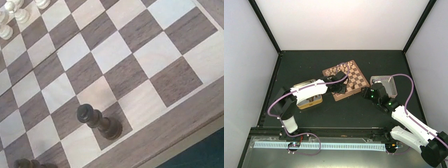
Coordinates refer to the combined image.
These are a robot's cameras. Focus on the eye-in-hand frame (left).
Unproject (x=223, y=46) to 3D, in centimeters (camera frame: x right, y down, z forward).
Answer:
(7.9, -2.6, 23.3)

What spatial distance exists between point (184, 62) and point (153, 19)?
5.2 centimetres

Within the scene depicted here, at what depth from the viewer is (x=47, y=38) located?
32.5cm

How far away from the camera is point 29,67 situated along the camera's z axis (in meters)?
0.320

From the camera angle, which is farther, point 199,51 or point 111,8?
point 111,8

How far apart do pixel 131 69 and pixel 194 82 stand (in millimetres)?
54

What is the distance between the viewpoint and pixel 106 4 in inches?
11.96

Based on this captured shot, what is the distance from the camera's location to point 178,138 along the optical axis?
221 mm

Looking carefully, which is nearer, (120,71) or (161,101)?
(161,101)

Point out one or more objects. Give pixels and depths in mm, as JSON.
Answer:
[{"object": "board", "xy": [100, 122], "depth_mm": 221}]

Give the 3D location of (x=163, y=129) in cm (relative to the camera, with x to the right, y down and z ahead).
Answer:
(3.7, 3.4, 22.8)

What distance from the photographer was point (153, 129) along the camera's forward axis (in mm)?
232

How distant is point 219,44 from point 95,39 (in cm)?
11.0

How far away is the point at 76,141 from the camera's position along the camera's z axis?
25.8 cm

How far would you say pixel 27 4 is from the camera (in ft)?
1.193

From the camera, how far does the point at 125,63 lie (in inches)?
10.50

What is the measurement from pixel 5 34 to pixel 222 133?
0.251m

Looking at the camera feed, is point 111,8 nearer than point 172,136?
No
